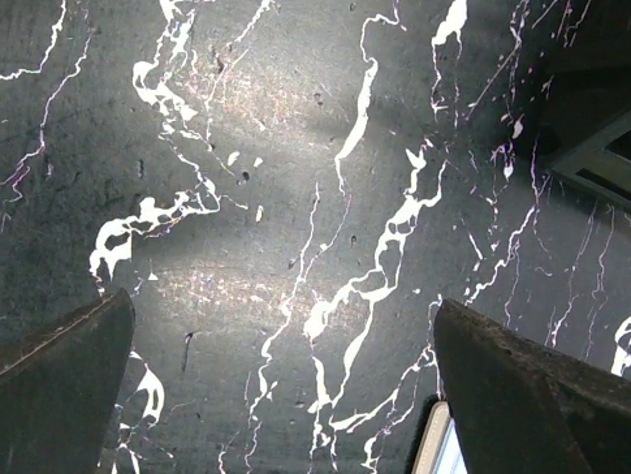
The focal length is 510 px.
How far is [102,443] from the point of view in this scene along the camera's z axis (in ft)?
0.402

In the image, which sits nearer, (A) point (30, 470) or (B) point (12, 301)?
(A) point (30, 470)

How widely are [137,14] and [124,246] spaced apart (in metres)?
0.097

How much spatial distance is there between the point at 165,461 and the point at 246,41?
0.204m

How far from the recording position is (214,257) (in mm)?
236

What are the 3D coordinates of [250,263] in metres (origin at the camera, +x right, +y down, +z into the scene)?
(-0.031, 0.013, 0.243)

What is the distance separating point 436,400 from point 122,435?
6.80 inches

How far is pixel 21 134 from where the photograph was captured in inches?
7.82

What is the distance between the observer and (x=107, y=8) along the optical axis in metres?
0.200

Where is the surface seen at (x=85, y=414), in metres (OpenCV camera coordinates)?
(-0.052, 0.040, 0.111)

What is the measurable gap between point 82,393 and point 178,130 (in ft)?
0.446

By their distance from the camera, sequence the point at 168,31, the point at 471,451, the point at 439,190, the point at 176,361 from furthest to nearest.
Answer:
1. the point at 439,190
2. the point at 176,361
3. the point at 168,31
4. the point at 471,451

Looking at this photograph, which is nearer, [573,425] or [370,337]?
[573,425]

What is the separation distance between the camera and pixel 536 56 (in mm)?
273

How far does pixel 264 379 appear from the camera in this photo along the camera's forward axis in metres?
0.258

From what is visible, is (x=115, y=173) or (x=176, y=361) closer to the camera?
(x=115, y=173)

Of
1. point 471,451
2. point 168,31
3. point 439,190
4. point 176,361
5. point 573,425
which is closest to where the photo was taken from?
point 573,425

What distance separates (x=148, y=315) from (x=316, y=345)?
0.086 metres

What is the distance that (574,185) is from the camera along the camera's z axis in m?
0.262

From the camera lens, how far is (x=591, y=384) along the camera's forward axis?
84 mm

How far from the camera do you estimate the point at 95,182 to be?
0.695 ft

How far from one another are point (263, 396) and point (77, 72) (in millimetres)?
174

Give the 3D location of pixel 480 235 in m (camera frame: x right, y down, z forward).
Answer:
(0.090, -0.001, 0.284)
